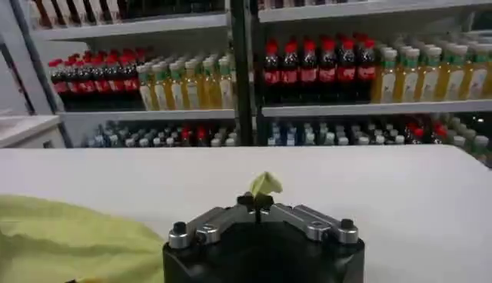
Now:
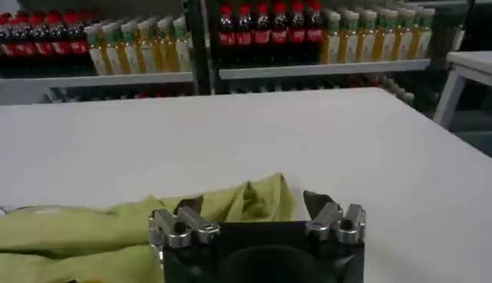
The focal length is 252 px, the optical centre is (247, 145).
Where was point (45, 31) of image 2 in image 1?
[104, 70]
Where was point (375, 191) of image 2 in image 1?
out of view
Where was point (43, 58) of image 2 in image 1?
[100, 94]
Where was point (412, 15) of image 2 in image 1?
[486, 50]
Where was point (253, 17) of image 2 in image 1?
[299, 54]
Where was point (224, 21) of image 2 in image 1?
[269, 59]
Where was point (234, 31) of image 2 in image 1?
[279, 69]
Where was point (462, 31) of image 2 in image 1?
out of view
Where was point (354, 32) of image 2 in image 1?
[413, 69]
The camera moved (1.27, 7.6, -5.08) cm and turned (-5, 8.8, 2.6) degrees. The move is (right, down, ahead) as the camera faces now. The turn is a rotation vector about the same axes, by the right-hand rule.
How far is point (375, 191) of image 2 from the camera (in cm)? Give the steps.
Match in image 1: out of view, so can't triangulate
Depth by eye ~ 30.2 cm
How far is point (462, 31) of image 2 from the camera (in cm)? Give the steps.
Match in image 1: out of view, so can't triangulate
Depth by eye ~ 93.2 cm
